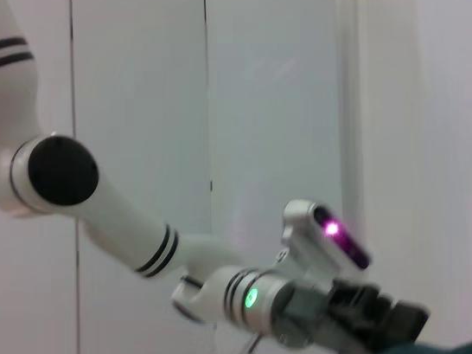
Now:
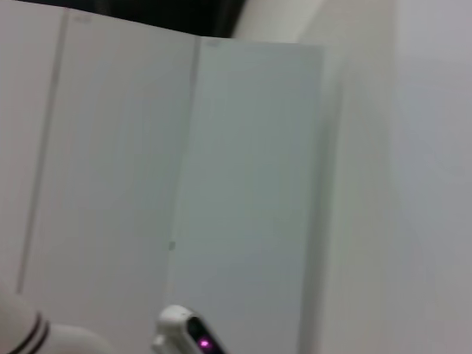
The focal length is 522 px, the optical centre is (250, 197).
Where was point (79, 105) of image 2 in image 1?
[97, 58]
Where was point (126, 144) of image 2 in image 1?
[150, 89]
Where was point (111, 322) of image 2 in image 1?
hidden
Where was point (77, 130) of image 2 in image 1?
[100, 83]
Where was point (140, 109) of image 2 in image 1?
[157, 52]
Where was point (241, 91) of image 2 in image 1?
[254, 15]
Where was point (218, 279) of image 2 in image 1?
[261, 203]
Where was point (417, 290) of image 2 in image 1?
[463, 171]
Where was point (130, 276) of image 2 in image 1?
[177, 215]
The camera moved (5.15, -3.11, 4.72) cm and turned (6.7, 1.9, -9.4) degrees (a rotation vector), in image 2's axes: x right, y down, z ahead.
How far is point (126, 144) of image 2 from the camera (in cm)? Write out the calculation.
Match in image 1: (150, 89)
Lens distortion: small
With the camera's turn undone = (150, 89) rotated by (-6.7, -1.9, 9.4) degrees = (148, 135)
Disparity in x = 148 - 126 = 22 px
Pixels from centre = 148 - 250 = -102 px
Depth = (focal length * move right - pixels from centre * move ahead) / disparity = (522 * 5.15 - (-102) * 4.72) / 22 = (2688.3 - (-481.44)) / 22 = 3169.74 / 22 = 144.1 cm
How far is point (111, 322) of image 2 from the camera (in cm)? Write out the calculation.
Match in image 1: hidden, so can't triangulate
Depth ≈ 141.3 cm
